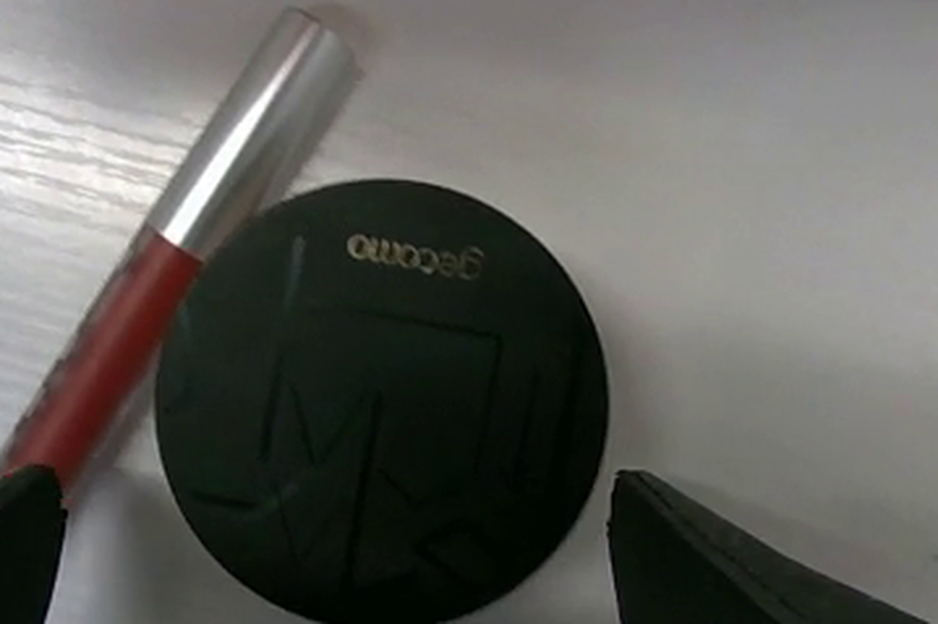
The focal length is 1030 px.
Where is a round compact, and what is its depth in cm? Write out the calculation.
Pixel: (385, 385)
Edge pixels: (158, 404), (607, 404)
Size in the image = 607 − 158 = 449 px
True size ≈ 6.1 cm
Distance = focal length × true size / size in the image = 1030 × 6.1 / 449 = 14.0 cm
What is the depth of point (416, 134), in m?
0.16
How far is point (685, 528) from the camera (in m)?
0.12
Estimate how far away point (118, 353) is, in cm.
15.6
